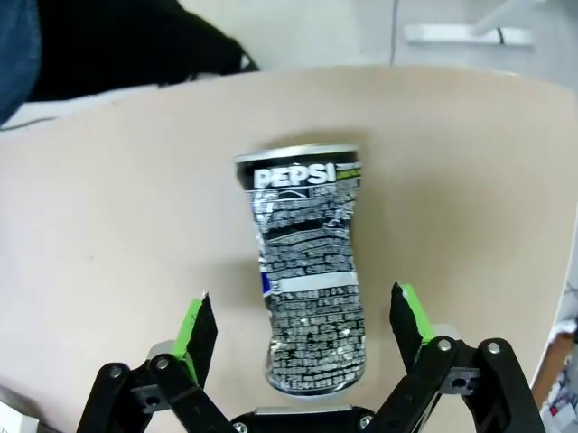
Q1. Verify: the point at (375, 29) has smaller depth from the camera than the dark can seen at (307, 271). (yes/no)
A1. no

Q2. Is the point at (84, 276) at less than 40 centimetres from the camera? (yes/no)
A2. yes

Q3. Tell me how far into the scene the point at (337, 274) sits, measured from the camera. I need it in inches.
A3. Depth: 5.2 inches.

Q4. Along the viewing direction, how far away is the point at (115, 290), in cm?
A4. The depth is 20.2 centimetres.

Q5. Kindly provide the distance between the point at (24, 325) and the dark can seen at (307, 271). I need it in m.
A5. About 0.304 metres, straight-line.

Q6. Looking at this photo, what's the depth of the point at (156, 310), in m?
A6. The depth is 0.199 metres.

